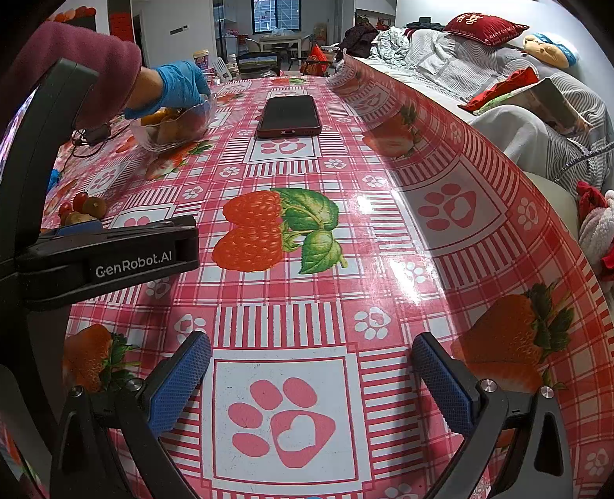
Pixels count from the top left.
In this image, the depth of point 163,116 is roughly 25.7 cm.
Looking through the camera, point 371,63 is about 147.9 cm away.
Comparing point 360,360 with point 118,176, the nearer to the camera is point 360,360.
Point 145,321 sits 11.6 cm from the camera.
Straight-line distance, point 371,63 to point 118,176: 203.9 cm.
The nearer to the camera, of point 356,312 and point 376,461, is point 376,461.
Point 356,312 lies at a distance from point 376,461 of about 7.7 cm.
